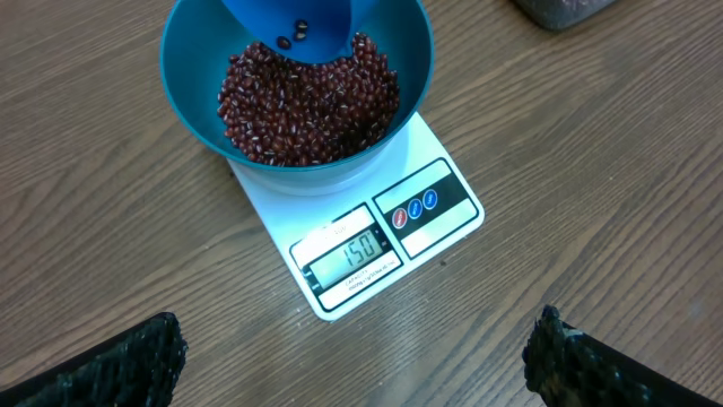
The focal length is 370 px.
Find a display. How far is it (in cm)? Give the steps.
Position in the image: (359, 250)
Edges: (316, 278), (376, 240)
Apparent size = √((376 − 316)² + (278 − 240)²) = 71 px
Real size ≈ 5.3 cm
Depth = focal length × real size / apparent size = 370 × 5.3 / 71 = 27.6 cm
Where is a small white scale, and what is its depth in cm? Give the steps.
Position in the image: (359, 226)
Edges: (275, 244), (442, 146)
Apparent size = √((442 − 275)² + (244 − 146)²) = 194 px
Real size ≈ 15.2 cm
Depth = focal length × real size / apparent size = 370 × 15.2 / 194 = 29.0 cm
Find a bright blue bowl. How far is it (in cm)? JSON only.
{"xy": [205, 34], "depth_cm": 25.3}
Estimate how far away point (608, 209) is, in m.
0.310
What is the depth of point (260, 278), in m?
0.283
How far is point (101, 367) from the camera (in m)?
0.068
